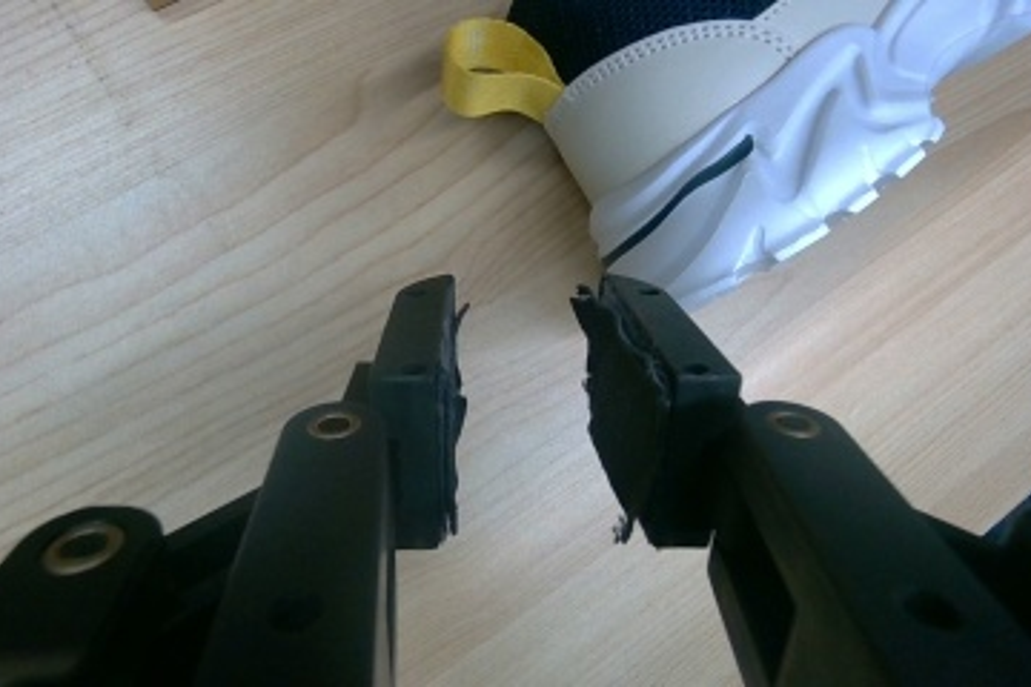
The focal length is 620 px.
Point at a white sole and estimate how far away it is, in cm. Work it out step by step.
Pixel: (834, 127)
Opposite edges: (788, 64), (880, 188)
Apparent size = √((880 - 788)² + (188 - 64)²) = 154 px
Real size ≈ 3.8 cm
Depth = focal length · real size / apparent size = 620 · 3.8 / 154 = 15.3 cm
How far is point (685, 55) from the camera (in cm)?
15.3
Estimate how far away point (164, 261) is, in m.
0.19
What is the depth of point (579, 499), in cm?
20.7
